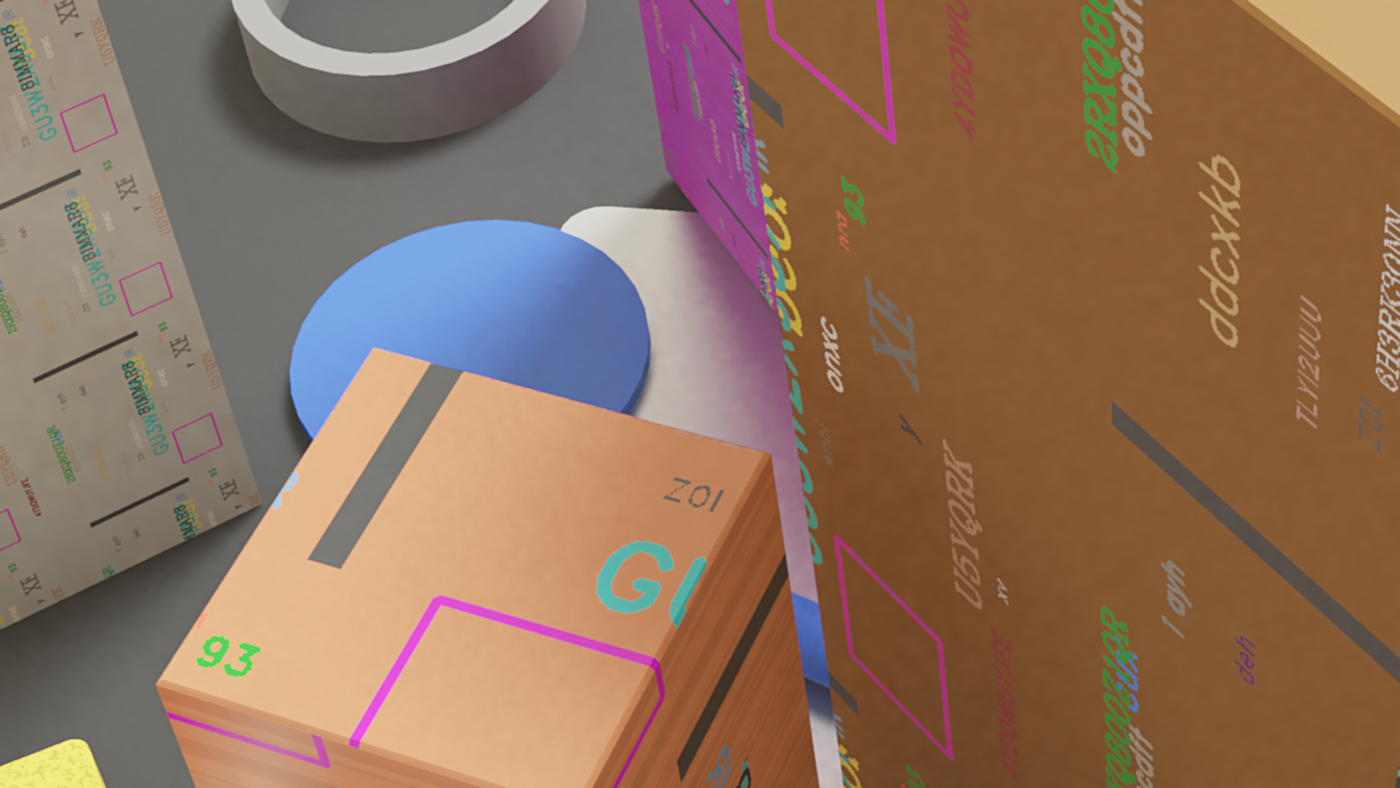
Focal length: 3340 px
Camera distance of the surface at column 1151, row 728? Roughly is fine.

About 54 centimeters

Tell me how far it is between the surface at column 1187, row 175 and the surface at column 1075, row 147. Roughly is fine.

About 3 centimeters

Guess how far the surface at column 1075, row 147 is from the lens. Roughly is fine.

About 45 centimeters

The surface at column 1207, row 674 — depth? Roughly is fine.

About 51 centimeters

Please report the distance between the lens and the surface at column 1358, row 333. Roughly is fine.

About 42 centimeters

Of the two, the surface at column 1187, row 175 and the surface at column 328, row 462, which is closest to the camera?

The surface at column 1187, row 175

Quick one: depth of the surface at column 1129, row 126? Roughly is fine.

About 44 centimeters

